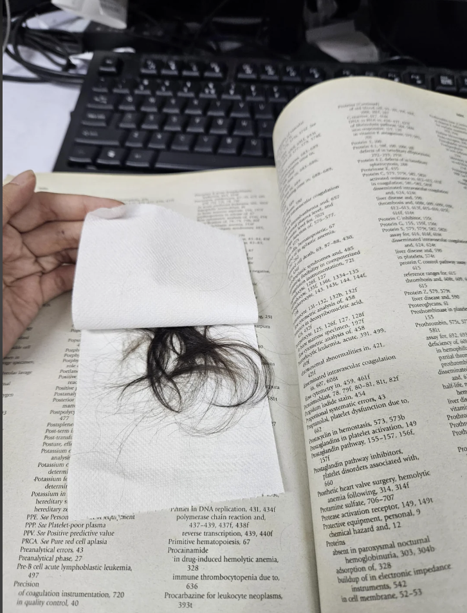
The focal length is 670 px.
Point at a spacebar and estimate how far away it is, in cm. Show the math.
Position in the image: (206, 161)
Endpoints: (156, 161), (273, 161)
Apparent span = 273 - 156 = 117 px
True span: about 7.7 cm
Depth = focal length * true span / apparent span = 670 * 7.7 / 117 = 44.1 cm
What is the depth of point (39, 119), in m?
0.490
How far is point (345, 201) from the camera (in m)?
0.369
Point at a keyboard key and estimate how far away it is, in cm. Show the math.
Position in the image: (100, 136)
Endpoints: (76, 136), (124, 137)
Apparent span = sqrt((124 - 76)^2 + (137 - 136)^2) = 48 px
True span: about 3.2 cm
Depth = focal length * true span / apparent span = 670 * 3.2 / 48 = 44.7 cm
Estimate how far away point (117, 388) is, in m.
0.347
